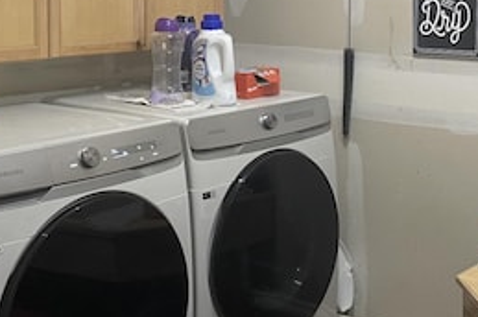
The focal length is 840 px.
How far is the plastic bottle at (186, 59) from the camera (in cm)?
270.3
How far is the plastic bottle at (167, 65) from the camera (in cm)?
270.3
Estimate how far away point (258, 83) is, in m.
2.736
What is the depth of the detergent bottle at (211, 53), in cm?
264.1
